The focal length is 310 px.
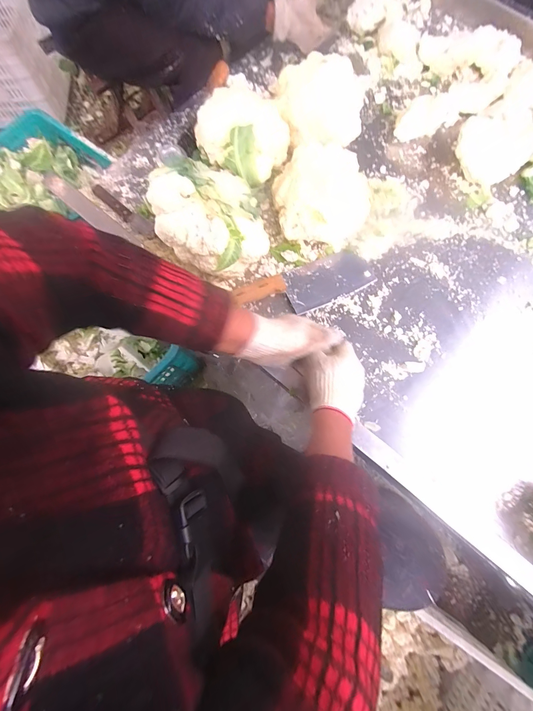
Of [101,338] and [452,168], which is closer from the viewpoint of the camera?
[452,168]

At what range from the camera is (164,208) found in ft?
1.55

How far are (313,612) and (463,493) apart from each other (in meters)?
0.38

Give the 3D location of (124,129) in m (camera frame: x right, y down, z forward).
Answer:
(-0.518, -0.823, 1.115)

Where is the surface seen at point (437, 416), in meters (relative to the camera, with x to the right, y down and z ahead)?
(0.295, 0.106, 0.526)

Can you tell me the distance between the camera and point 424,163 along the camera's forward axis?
678 mm

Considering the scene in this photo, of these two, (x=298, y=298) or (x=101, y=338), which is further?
(x=101, y=338)

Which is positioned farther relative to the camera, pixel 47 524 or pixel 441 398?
pixel 441 398

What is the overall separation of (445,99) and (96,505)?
2.900 feet

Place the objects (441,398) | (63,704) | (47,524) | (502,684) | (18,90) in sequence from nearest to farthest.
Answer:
1. (63,704)
2. (47,524)
3. (441,398)
4. (502,684)
5. (18,90)

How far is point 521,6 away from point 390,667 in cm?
154.8

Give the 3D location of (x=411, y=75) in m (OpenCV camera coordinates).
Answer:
(0.346, -0.667, 0.728)

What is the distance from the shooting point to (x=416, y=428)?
0.52m

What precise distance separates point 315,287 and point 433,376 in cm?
26.8

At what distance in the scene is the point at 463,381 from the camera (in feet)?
1.81

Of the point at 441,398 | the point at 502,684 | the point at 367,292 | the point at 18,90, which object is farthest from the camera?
the point at 18,90

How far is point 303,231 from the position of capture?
1.795 ft

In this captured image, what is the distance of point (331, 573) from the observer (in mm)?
232

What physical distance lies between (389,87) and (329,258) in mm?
491

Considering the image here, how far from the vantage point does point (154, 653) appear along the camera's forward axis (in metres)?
0.15

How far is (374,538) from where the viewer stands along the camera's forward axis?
0.27 meters

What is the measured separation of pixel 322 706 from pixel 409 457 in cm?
37.4

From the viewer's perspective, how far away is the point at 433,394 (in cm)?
53.7
